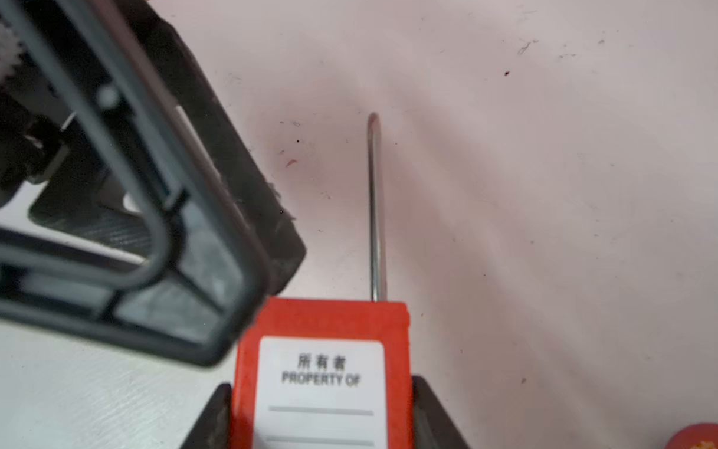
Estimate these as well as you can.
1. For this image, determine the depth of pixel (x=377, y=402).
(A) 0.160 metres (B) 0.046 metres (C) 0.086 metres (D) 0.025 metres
(C) 0.086 metres
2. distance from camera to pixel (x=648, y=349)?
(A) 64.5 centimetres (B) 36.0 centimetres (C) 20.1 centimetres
(C) 20.1 centimetres
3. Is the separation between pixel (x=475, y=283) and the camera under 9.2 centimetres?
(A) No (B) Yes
(A) No
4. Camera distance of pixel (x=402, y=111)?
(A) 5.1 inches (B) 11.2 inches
(B) 11.2 inches
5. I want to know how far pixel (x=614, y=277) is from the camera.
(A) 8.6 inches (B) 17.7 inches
(A) 8.6 inches
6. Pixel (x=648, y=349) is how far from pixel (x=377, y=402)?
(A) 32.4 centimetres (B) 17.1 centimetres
(B) 17.1 centimetres
